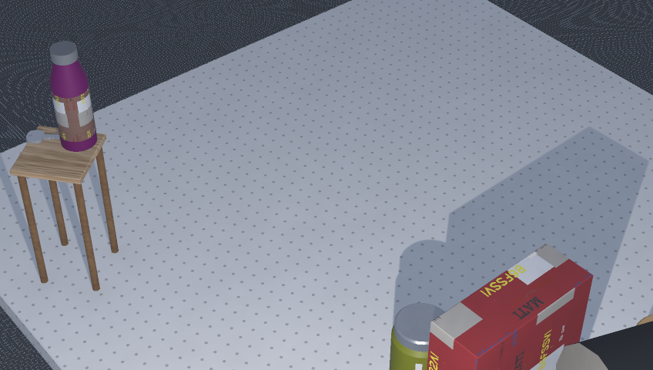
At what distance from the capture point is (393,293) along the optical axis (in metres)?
1.464

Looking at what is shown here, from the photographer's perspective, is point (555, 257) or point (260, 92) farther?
point (260, 92)

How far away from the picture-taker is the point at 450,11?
1.968m

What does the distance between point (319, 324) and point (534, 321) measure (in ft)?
1.165

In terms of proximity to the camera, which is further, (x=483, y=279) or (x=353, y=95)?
(x=353, y=95)

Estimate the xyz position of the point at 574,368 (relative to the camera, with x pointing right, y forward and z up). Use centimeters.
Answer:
(15.4, 72.0, -11.3)

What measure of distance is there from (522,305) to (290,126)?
661mm

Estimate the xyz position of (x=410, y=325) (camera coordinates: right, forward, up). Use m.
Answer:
(0.088, 1.225, -0.148)

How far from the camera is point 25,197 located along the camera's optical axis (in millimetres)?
1384

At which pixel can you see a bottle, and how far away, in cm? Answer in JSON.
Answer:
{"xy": [71, 99], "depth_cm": 133.0}

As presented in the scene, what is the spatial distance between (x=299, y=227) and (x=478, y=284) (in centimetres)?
25.3

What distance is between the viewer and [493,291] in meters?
1.164

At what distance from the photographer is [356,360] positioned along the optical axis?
1.380m

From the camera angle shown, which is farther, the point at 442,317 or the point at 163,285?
the point at 163,285

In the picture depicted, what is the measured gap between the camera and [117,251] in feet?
4.987

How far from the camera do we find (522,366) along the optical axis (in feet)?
3.866

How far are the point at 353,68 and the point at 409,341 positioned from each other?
72.0 cm

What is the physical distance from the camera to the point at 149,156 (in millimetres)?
1672
